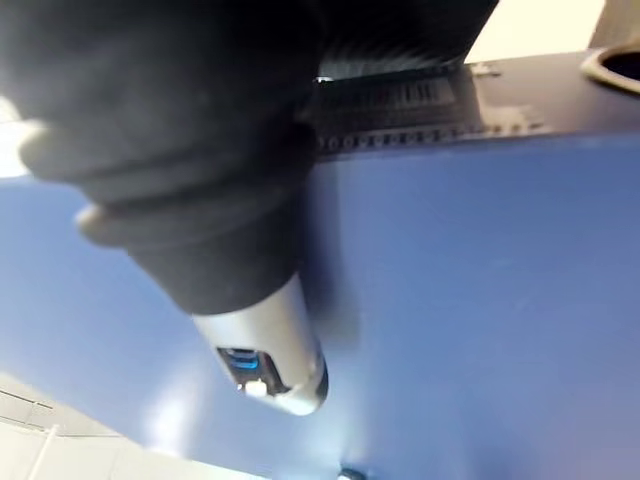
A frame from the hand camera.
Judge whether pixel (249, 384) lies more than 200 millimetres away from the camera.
no

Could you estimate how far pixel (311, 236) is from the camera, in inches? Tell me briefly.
The camera is separated from pixel (311, 236) by 3.1 inches.

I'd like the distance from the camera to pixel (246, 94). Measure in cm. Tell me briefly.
Relative to the camera, pixel (246, 94) sits at a depth of 4.9 centimetres.

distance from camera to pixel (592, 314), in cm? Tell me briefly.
The camera sees pixel (592, 314) at a depth of 8.1 centimetres.

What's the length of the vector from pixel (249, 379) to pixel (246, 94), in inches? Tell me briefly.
Measured point to point, pixel (249, 379) and pixel (246, 94) are 2.7 inches apart.

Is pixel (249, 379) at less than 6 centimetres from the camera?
no

